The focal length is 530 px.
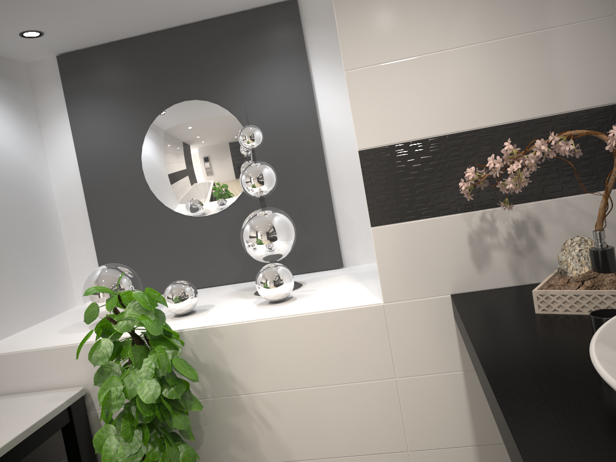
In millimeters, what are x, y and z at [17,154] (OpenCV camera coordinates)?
(-1515, -309, 2783)

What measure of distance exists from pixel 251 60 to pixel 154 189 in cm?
86

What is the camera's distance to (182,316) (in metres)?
2.30

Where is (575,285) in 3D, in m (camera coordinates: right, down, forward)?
(0.74, 0.20, 1.47)

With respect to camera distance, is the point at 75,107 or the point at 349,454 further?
the point at 75,107

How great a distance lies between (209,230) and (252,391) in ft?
3.50

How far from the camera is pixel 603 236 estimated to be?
57.9 inches

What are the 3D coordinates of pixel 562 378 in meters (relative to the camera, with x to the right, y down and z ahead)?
(0.52, 0.34, 1.09)

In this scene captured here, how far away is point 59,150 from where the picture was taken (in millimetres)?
2993

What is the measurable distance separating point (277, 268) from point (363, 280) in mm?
418

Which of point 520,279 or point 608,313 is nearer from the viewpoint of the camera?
point 608,313

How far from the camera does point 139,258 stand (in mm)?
2947

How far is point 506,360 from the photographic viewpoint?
1.22 m

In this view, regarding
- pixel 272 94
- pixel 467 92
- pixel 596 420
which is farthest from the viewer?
pixel 272 94

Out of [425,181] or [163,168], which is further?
[163,168]

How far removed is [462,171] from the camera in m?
1.84

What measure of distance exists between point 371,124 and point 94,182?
1776 millimetres

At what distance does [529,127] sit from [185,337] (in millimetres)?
1466

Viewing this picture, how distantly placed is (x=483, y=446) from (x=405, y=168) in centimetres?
104

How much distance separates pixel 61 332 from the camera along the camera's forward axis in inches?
94.9

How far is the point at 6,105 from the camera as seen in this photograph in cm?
276

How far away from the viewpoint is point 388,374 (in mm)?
1949

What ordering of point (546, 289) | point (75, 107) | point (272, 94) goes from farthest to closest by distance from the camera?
point (75, 107) > point (272, 94) > point (546, 289)
